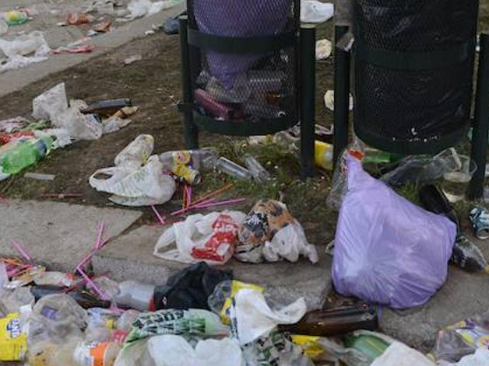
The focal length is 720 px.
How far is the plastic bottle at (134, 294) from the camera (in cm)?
284.0
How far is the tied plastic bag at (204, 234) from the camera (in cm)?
294.9
